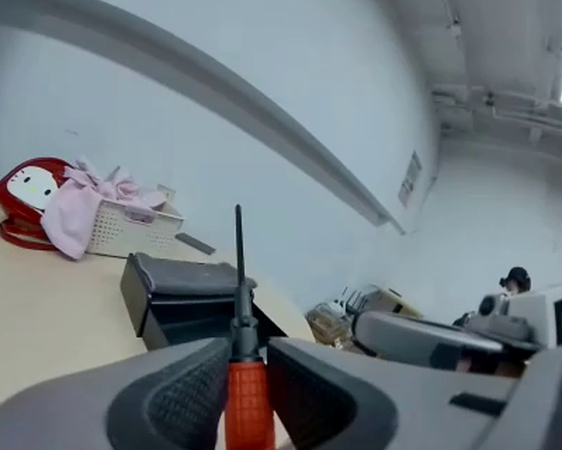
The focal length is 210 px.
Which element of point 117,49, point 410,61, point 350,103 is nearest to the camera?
point 117,49

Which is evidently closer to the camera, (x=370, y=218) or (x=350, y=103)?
(x=350, y=103)

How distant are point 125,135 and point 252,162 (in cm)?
63.5

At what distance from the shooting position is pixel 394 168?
1.83 meters

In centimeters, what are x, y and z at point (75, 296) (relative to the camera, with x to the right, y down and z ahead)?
(-33.7, 11.9, 24.2)

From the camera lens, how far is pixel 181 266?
39.1 cm

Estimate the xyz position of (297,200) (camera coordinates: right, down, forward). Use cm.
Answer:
(10.8, -16.2, 140.2)

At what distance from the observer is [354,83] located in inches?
48.47

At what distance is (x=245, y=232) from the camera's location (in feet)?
4.05

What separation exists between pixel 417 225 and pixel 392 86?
1.77 metres

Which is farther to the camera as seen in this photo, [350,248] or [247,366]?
[350,248]

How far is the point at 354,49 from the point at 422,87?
125.1cm

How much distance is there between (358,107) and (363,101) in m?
0.07

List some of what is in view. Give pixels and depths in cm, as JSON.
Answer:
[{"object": "screwdriver", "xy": [249, 418], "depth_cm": 8.8}]

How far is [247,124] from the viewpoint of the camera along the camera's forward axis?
1024mm

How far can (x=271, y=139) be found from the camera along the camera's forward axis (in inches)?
44.86

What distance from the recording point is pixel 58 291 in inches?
8.79

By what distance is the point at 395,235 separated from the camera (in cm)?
254.6
